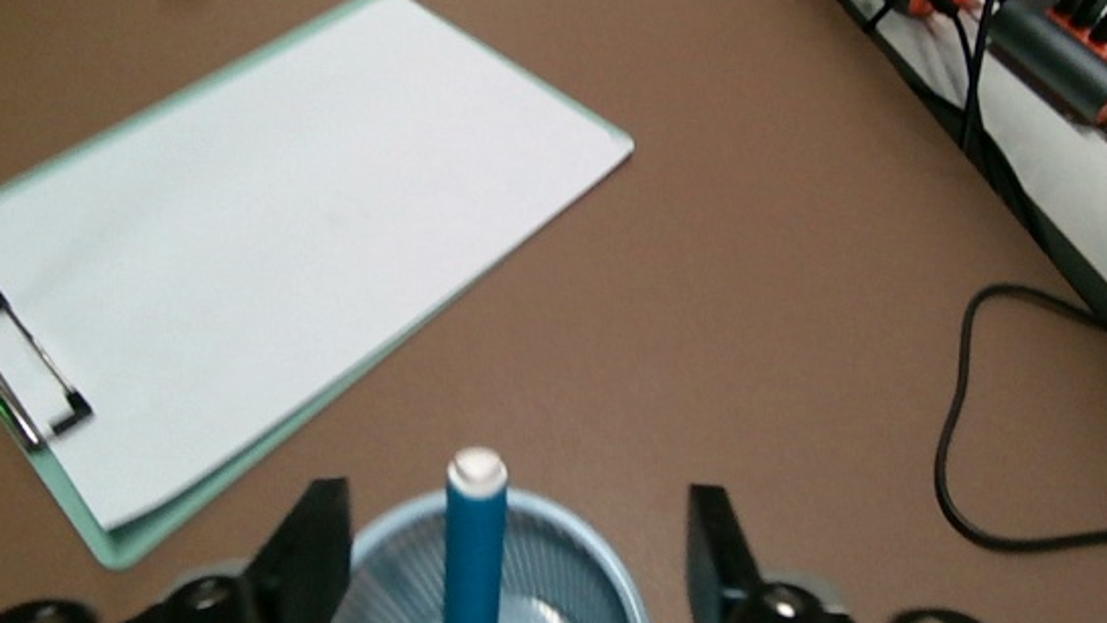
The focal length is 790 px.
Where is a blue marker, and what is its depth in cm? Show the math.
Location: (477, 473)
Edge pixels: (445, 581), (500, 584)
Apparent size = √((500 - 445)² + (584 - 581)²) = 55 px
Physical size ≈ 1.4 cm
Depth = focal length · physical size / apparent size = 790 · 1.4 / 55 = 20.1 cm
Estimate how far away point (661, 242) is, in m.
0.392
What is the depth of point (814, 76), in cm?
47.4
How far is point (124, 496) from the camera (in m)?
0.303
